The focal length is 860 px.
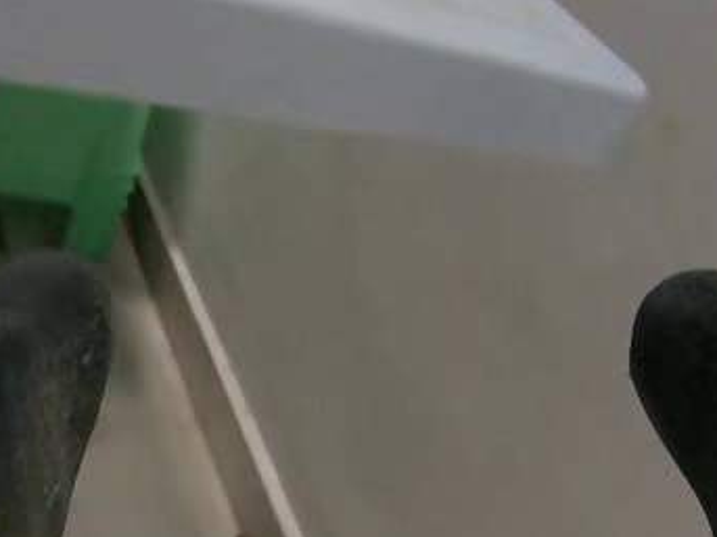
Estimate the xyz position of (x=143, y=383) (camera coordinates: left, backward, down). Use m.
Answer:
(0.270, -1.064, 0.144)

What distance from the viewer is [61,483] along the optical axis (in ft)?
0.284

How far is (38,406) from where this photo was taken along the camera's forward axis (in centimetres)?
7.6

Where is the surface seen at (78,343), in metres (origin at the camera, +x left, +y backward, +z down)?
(0.029, -0.087, 0.008)

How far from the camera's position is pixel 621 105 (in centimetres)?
34.6

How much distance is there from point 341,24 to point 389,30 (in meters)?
0.020

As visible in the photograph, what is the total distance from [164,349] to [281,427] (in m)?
0.252

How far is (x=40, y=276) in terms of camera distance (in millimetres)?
88

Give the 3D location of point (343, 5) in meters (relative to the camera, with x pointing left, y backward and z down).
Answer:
(0.004, -0.247, -0.078)

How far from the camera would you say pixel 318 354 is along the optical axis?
88.9cm

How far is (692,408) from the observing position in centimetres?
9.3

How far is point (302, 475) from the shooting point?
2.994 feet

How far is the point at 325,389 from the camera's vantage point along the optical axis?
2.897 feet

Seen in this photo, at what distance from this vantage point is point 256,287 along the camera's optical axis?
985 millimetres

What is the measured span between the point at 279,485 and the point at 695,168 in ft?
1.894
